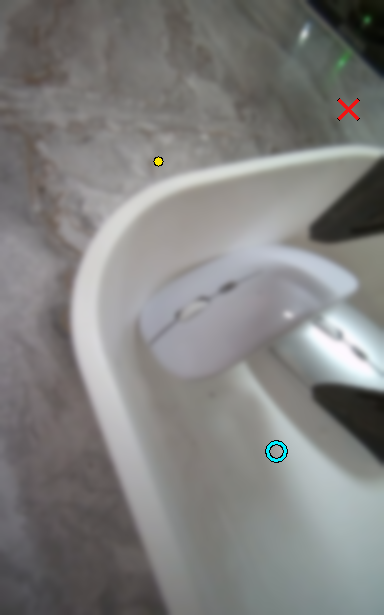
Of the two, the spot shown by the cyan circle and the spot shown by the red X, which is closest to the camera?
The nearer one is the spot shown by the cyan circle.
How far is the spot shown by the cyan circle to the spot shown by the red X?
About 32.7cm.
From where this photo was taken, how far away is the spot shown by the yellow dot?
The spot shown by the yellow dot sits about 15.4cm away.
